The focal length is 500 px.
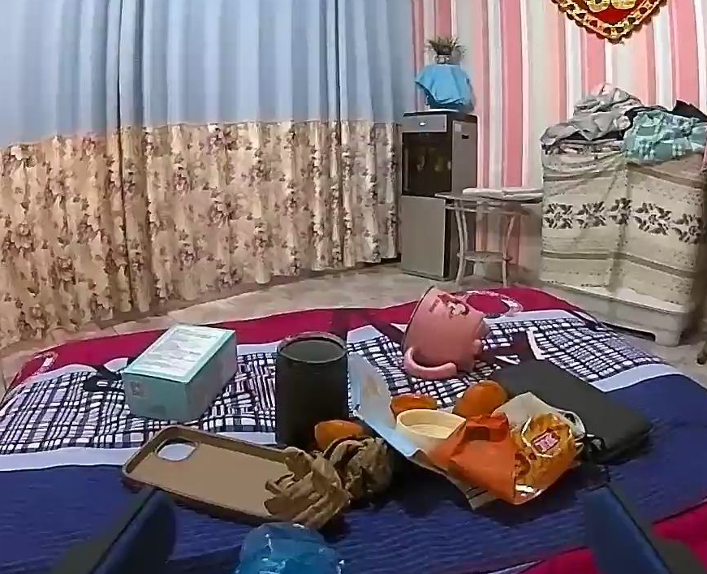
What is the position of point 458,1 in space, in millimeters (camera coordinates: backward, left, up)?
(-2872, -651, 1902)

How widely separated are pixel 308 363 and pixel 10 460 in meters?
0.273

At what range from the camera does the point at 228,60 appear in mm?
2424

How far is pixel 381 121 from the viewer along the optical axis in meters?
3.097

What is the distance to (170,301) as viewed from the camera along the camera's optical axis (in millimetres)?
2499

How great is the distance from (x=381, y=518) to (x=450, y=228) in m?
2.744

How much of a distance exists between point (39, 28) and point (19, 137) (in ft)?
1.721

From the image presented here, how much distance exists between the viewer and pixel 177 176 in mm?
2398

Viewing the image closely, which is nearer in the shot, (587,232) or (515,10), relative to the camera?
(587,232)

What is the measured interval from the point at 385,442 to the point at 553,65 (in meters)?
2.811

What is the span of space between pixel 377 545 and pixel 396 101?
320.3 centimetres

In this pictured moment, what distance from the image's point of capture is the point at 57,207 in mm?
2012

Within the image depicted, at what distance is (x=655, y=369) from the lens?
0.467 meters

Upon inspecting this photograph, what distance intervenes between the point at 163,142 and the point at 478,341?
2240 mm

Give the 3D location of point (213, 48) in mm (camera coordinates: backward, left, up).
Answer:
(-2351, 731, 1263)

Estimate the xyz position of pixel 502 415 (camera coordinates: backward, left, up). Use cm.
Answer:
(-33.5, -10.5, -8.9)

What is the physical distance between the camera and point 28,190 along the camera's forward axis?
1.904m

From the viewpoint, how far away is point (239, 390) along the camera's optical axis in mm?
464

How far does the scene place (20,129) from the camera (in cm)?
181.9

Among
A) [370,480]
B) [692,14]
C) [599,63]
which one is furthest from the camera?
[599,63]

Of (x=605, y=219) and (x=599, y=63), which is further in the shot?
(x=599, y=63)

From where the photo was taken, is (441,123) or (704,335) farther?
(441,123)

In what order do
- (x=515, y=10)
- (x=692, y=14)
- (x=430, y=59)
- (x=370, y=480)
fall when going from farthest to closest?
(x=430, y=59)
(x=515, y=10)
(x=692, y=14)
(x=370, y=480)
